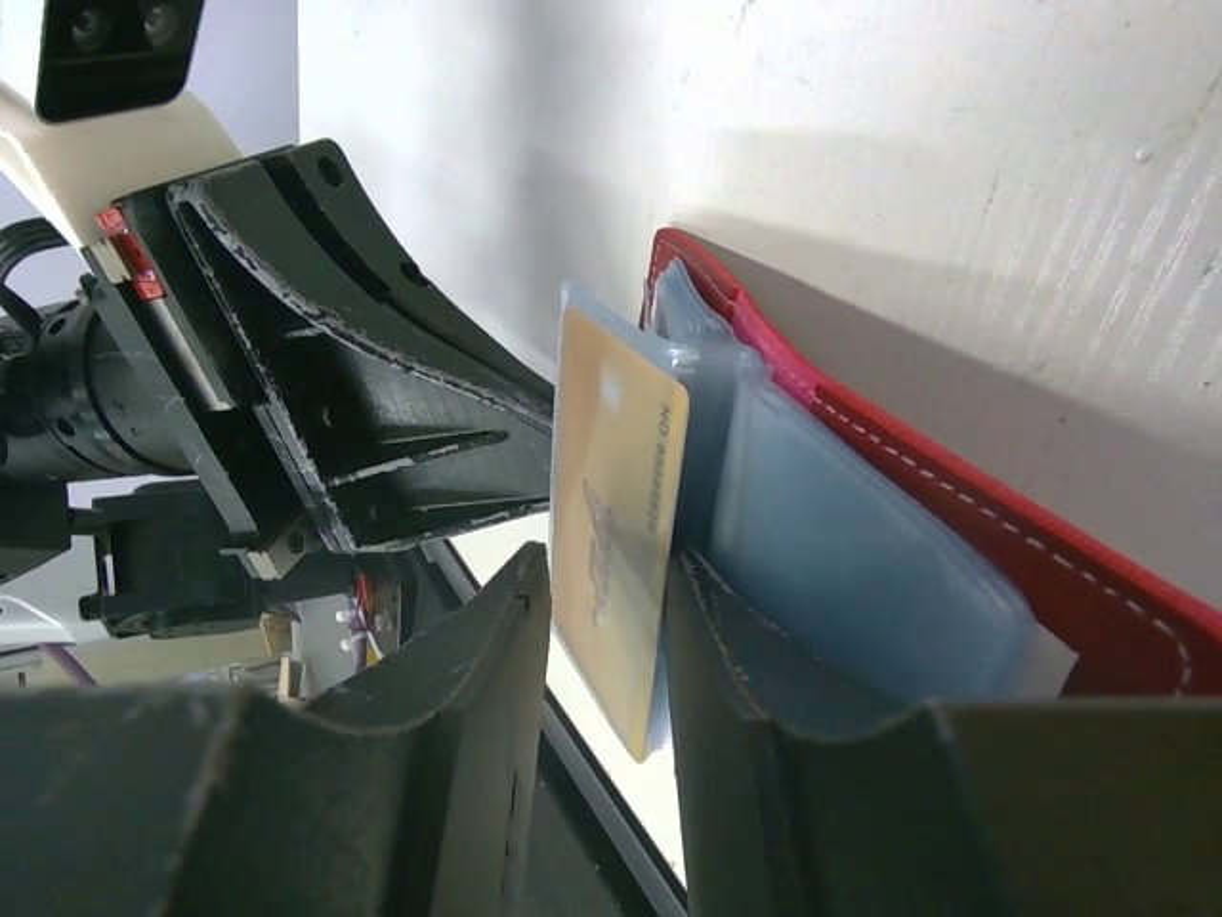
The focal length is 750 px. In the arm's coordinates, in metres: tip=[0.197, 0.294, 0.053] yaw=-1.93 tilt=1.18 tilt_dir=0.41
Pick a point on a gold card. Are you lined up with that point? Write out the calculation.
Gold card: pixel (621, 415)
Where the gripper would land if it went straight down: (618, 554)
Error right in the image ~ 0.005 m
Error up in the image ~ 0.029 m
Image right, in the arm's axes = (cos(yaw), sin(yaw)) = (cos(-1.93), sin(-1.93)) = (-0.352, -0.936)
Image up, in the arm's axes = (-sin(yaw), cos(yaw)) = (0.936, -0.352)
Move = error right * image right + error up * image up = 0.005 * (-0.352, -0.936) + 0.029 * (0.936, -0.352) = (0.025, -0.015) m
Goal = tip + move = (0.197, 0.294) + (0.025, -0.015) = (0.222, 0.279) m
Distance to move = sqrt(0.025**2 + (-0.015)**2) = 0.029 m
Lined up (within 0.02 m)? 0.029 >= 0.02, so no
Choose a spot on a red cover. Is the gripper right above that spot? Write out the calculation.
Red cover: pixel (1058, 564)
Where the gripper would land if it went straight down: (618, 554)
Error right in the image ~ 0.067 m
Error up in the image ~ 0.009 m
Image right, in the arm's axes = (cos(yaw), sin(yaw)) = (cos(-1.93), sin(-1.93)) = (-0.352, -0.936)
Image up, in the arm's axes = (-sin(yaw), cos(yaw)) = (0.936, -0.352)
Move = error right * image right + error up * image up = 0.067 * (-0.352, -0.936) + 0.009 * (0.936, -0.352) = (-0.015, -0.066) m
Goal = tip + move = (0.197, 0.294) + (-0.015, -0.066) = (0.182, 0.228) m
Distance to move = sqrt((-0.015)**2 + (-0.066)**2) = 0.068 m
Lined up (within 0.02 m)? 0.068 >= 0.02, so no
